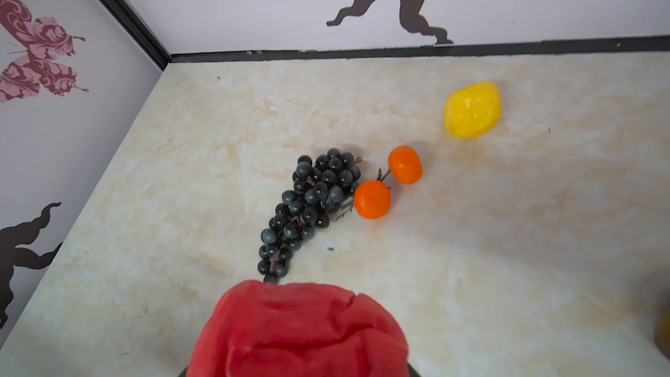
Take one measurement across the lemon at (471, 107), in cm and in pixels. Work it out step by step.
True span ≈ 4.9 cm
Edges: (464, 88), (482, 133)
Apparent span = √((482 − 464)² + (133 − 88)²) = 48 px
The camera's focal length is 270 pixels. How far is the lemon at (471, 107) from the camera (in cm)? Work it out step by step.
Distance = focal length × true span ÷ apparent span = 270 × 4.9 ÷ 48 = 27.6 cm
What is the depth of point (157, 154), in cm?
52.8
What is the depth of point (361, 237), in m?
0.326
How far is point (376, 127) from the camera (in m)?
0.372
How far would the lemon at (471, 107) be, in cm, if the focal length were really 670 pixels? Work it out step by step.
Distance = focal length × true span ÷ apparent span = 670 × 4.9 ÷ 48 = 68.4 cm
